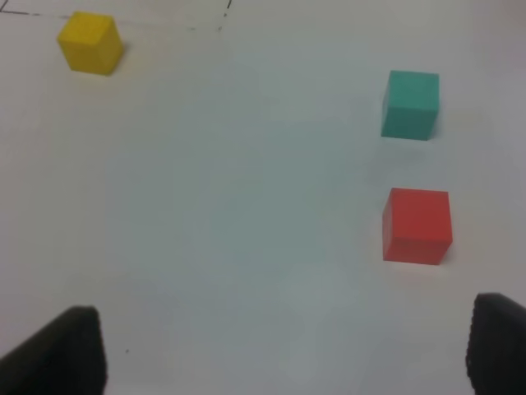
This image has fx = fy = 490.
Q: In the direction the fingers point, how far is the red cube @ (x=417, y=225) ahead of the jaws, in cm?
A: approx. 20.4 centimetres
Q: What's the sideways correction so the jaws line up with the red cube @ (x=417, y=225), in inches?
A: right 4.0 inches
